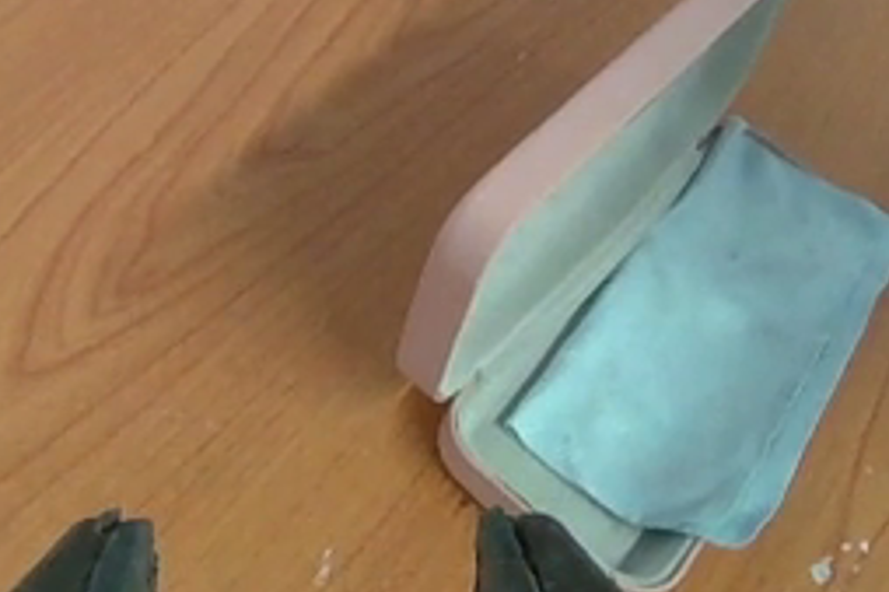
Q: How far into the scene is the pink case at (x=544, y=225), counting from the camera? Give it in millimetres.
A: It's roughly 325mm from the lens.
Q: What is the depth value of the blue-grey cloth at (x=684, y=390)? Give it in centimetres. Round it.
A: Maybe 38cm.
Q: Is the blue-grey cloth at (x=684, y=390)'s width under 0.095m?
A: yes
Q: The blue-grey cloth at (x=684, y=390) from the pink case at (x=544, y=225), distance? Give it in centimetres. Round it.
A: It's about 9cm.
